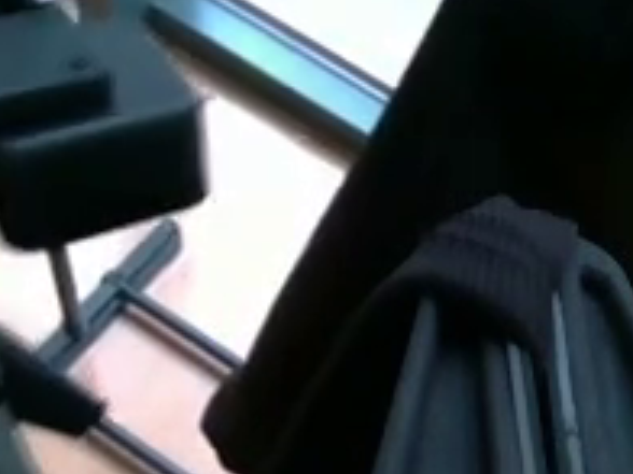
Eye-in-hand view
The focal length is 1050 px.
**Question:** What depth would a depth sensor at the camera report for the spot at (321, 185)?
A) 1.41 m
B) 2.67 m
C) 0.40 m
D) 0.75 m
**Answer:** A

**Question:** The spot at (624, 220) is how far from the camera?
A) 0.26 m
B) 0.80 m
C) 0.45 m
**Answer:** C

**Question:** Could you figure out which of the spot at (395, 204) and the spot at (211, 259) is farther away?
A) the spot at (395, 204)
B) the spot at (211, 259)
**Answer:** B

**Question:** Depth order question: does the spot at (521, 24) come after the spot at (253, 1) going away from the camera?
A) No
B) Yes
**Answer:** A

